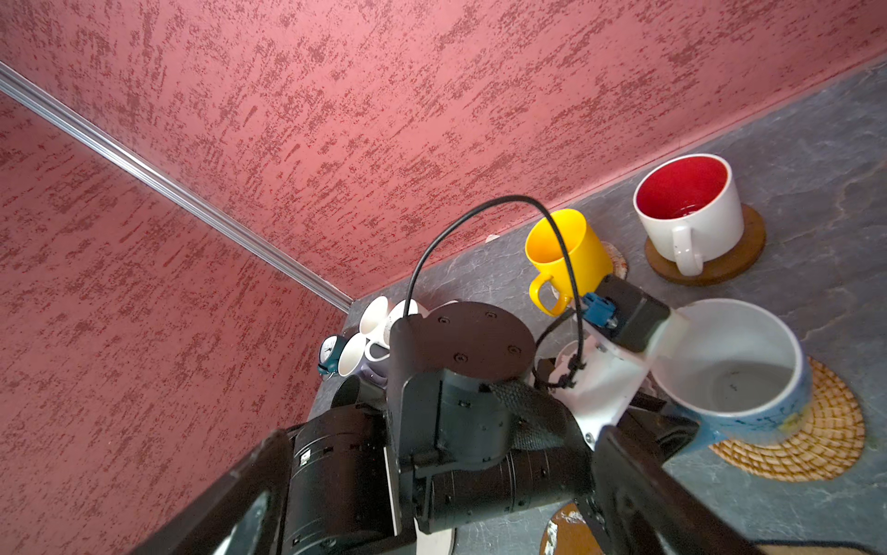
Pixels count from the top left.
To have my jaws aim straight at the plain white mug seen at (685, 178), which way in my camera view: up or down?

Up

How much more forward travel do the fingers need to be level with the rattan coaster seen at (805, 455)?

Approx. 0.09 m

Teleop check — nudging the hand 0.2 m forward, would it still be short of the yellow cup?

Yes

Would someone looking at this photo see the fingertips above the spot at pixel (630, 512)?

Yes

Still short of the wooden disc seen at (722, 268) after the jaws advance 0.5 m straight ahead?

No

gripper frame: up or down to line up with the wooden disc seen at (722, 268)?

Down

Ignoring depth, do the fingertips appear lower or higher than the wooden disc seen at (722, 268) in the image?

Lower

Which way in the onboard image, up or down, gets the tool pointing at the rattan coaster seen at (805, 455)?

Down

